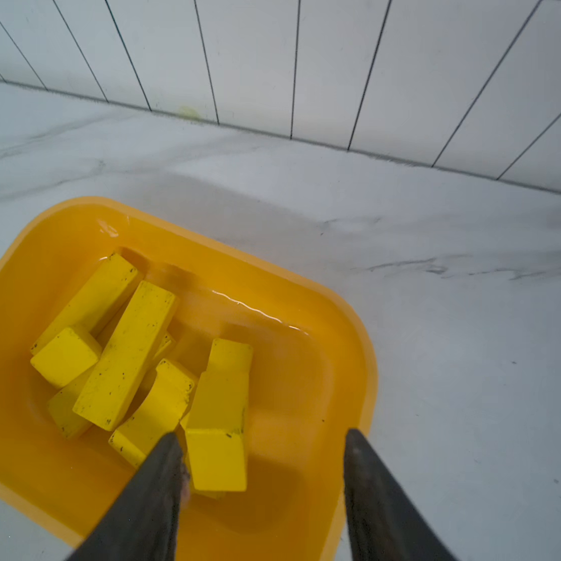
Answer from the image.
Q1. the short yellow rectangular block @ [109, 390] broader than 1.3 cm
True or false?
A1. True.

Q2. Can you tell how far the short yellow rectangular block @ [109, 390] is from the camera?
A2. It's 22.3 cm away.

